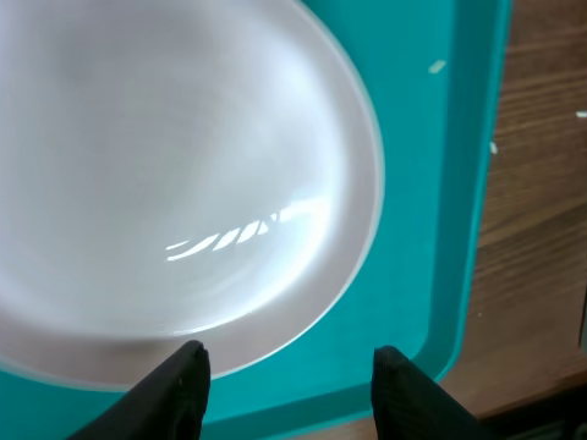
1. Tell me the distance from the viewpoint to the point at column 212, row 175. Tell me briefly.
Close to 163 mm.
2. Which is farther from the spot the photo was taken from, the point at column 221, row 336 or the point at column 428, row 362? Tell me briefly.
Farther: the point at column 428, row 362
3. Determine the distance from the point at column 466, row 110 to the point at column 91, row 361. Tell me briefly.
Close to 213 mm.
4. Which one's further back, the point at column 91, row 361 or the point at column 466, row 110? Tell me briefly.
The point at column 91, row 361, by depth.
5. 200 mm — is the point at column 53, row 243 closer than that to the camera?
Yes
